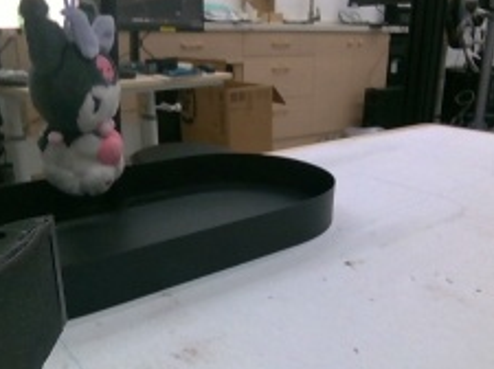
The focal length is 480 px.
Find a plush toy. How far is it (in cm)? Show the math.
Pixel: (75, 88)
Edges: (32, 97), (120, 87)
Apparent size = sqrt((120 - 32)^2 + (97 - 87)^2) = 89 px
Actual size ≈ 5.6 cm
Distance from the camera = focal length * actual size / apparent size = 480 * 5.6 / 89 = 30.2 cm
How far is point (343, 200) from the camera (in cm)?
42.7
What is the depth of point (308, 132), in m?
2.847
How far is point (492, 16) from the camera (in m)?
2.507
